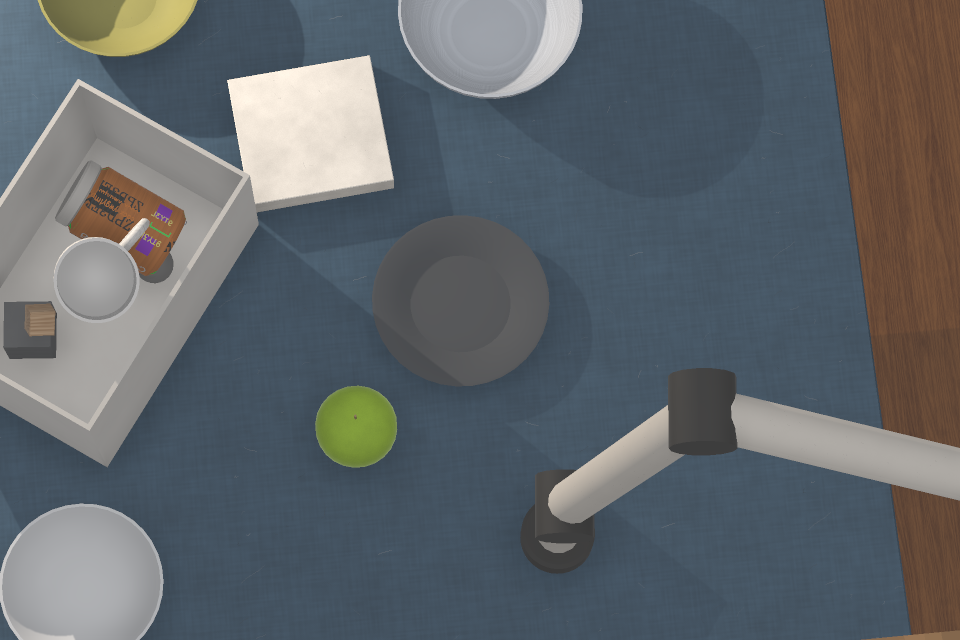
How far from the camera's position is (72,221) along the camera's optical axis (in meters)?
2.950

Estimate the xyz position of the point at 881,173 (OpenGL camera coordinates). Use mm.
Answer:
(511, 187, -3745)

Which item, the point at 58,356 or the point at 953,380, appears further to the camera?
the point at 953,380

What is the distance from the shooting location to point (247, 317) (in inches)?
120.12

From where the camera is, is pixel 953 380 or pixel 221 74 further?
pixel 953 380

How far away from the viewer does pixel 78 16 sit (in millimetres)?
3121

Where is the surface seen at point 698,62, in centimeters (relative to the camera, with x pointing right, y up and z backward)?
(23.3, 27.4, -313.3)

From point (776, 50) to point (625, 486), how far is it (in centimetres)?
69.1

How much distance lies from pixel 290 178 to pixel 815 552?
0.665 m

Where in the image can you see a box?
(311, 133)

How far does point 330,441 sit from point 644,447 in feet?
1.680

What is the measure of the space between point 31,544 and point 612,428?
0.603 meters

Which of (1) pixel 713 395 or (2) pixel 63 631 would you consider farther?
(2) pixel 63 631

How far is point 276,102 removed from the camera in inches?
121.26

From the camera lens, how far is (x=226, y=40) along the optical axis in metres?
3.128

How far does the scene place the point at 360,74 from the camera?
3090mm

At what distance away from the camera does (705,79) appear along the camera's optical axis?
3.129 meters

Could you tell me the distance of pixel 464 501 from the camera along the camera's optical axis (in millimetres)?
3006
